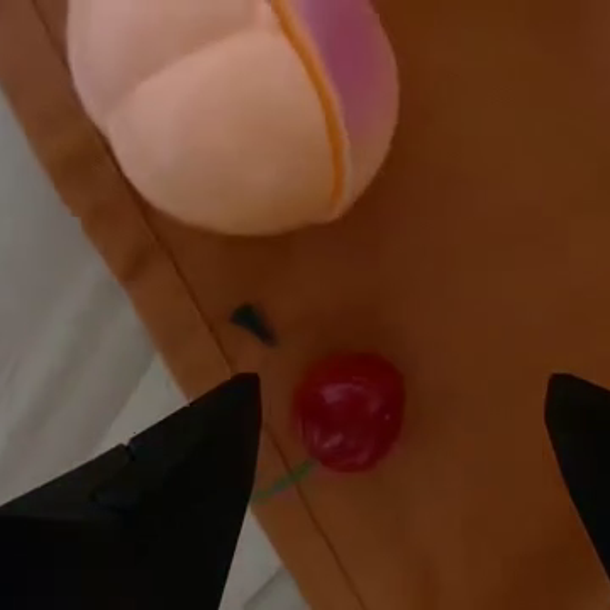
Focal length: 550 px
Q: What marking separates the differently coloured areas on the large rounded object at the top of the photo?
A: A curved orange stripe separates the peach-coloured area from the purple area.
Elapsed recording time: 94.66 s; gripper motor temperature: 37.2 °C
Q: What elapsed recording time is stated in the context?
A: The stated elapsed recording time is 94.66 s.
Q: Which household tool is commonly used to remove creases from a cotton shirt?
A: A clothes iron
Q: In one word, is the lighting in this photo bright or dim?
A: Dim
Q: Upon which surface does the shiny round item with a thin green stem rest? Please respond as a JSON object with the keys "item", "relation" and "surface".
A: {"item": "shiny round item with a thin green stem", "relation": "on", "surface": "brown cloth"}
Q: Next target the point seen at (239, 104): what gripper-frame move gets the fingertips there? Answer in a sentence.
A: Travel 3 cm to the left, 6 cm up and 1 cm back.
